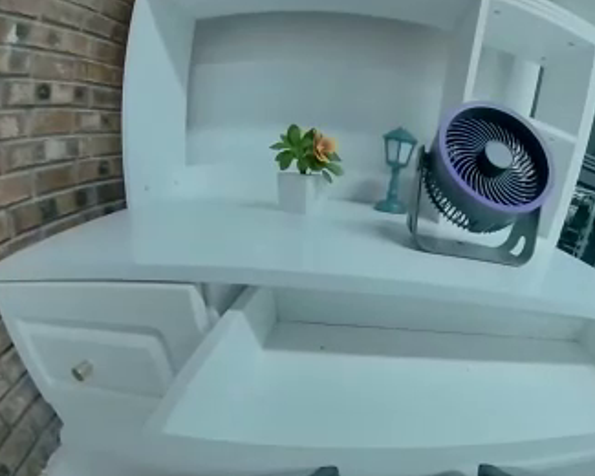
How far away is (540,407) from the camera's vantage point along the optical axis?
0.487ft

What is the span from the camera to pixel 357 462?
82mm

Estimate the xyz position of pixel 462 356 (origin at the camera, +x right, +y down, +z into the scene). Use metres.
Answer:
(0.207, 0.146, 0.290)

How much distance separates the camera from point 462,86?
1.605 ft

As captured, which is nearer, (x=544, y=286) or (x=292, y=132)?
(x=544, y=286)

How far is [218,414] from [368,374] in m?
0.176

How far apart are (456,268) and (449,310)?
0.393 ft

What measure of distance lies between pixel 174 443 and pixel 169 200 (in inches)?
27.82

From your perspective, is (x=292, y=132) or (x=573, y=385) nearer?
(x=573, y=385)

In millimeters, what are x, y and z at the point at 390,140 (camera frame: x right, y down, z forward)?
(182, -215, 584)

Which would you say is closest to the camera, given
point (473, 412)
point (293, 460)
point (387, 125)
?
point (293, 460)

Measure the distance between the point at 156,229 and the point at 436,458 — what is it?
434 mm

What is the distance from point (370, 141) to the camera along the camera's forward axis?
31.62 inches

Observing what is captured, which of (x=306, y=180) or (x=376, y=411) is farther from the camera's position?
(x=306, y=180)

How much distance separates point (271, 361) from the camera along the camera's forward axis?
0.309m

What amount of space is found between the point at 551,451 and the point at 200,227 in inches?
16.96

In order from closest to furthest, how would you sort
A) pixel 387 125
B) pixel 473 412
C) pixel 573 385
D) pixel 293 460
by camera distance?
1. pixel 293 460
2. pixel 473 412
3. pixel 573 385
4. pixel 387 125

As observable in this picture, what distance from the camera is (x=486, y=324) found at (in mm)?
332

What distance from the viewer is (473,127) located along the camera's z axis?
299 millimetres

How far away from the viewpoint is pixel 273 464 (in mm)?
88

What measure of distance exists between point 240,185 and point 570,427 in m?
0.871

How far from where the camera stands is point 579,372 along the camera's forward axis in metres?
0.221

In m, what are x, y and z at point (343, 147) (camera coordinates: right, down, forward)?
(0.118, -0.261, 0.823)
